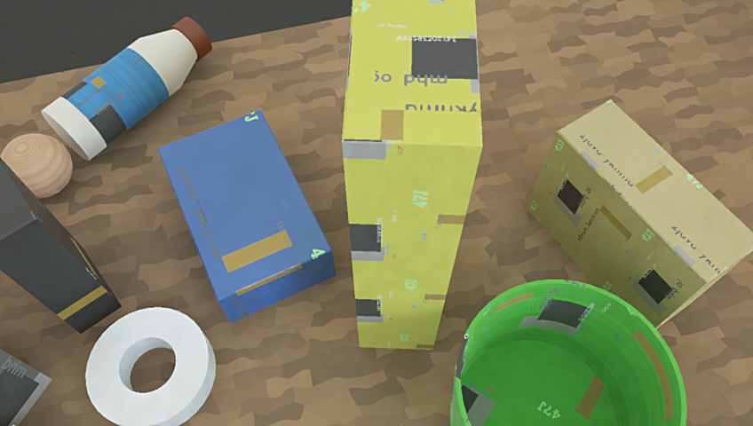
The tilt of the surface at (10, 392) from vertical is 0°.
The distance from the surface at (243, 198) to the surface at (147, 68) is 0.13 m.
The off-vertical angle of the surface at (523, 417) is 90°.
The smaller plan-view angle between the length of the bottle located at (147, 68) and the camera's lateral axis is 50°.
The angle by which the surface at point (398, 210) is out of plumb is 0°.
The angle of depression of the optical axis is 61°.
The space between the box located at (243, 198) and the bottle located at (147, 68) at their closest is 0.05 m.
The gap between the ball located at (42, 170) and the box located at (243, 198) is 0.06 m.
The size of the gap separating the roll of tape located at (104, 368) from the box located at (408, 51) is 0.09 m.
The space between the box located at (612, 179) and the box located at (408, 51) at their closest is 0.06 m.
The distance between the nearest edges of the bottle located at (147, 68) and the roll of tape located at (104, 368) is 0.12 m.
